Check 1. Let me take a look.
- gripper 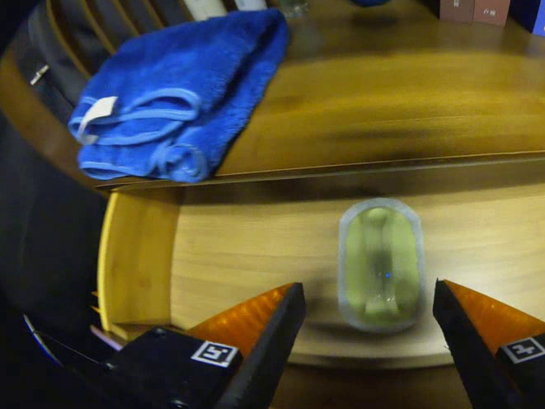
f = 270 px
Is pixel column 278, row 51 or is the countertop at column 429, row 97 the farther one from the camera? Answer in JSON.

{"value": "pixel column 278, row 51"}

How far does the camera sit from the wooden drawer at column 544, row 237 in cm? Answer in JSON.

{"value_cm": 14.6}

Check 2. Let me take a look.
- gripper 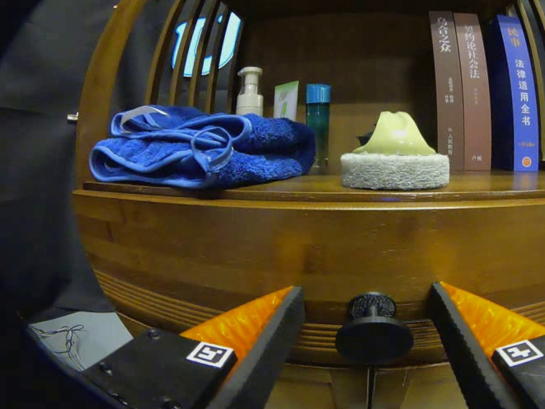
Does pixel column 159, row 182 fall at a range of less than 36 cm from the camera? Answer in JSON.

{"value": true}

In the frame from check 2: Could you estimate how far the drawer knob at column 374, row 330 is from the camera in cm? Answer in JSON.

{"value_cm": 10.1}

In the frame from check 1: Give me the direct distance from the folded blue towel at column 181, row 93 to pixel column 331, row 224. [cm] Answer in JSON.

{"value_cm": 17.9}

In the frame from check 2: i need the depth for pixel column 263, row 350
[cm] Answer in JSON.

{"value_cm": 8.7}

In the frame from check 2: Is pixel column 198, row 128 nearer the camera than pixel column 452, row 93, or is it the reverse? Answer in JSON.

{"value": "pixel column 198, row 128"}

